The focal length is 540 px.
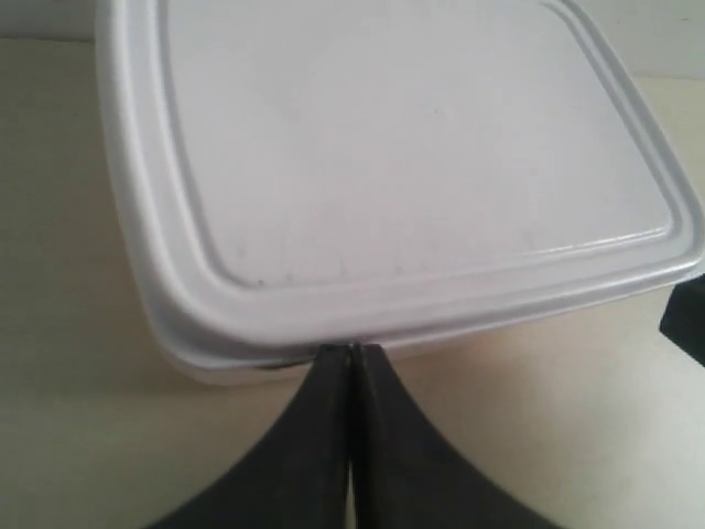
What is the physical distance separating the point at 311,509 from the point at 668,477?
21.1cm

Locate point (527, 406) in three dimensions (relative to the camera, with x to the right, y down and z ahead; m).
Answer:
(0.067, 0.063, 0.208)

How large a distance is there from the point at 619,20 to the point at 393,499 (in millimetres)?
310

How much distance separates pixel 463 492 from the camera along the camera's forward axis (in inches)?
2.61

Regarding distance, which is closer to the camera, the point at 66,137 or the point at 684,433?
the point at 66,137

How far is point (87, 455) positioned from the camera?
153mm

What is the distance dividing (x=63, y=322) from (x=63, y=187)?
0.158 ft

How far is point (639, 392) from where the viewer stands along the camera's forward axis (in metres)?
0.23

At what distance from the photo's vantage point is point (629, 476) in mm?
209

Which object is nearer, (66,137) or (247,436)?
(247,436)

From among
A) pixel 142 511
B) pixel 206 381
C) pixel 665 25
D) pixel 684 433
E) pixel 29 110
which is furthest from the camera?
pixel 665 25

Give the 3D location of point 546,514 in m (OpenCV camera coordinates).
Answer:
(0.069, 0.096, 0.191)

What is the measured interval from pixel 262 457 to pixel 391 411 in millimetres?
23

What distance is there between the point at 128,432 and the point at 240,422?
3.2 centimetres

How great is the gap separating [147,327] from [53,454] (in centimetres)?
4.2

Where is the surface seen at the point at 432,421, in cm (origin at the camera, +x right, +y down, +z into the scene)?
(2.9, 6.4, 19.3)

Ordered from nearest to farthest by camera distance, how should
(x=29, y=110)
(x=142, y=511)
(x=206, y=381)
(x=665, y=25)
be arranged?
1. (x=142, y=511)
2. (x=206, y=381)
3. (x=29, y=110)
4. (x=665, y=25)

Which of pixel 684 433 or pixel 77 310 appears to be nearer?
pixel 77 310

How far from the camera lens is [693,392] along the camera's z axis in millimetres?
239

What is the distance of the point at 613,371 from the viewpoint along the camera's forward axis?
23.0 cm

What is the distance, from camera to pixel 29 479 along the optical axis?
5.76 inches

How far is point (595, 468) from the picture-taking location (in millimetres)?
206

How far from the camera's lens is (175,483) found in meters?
0.16
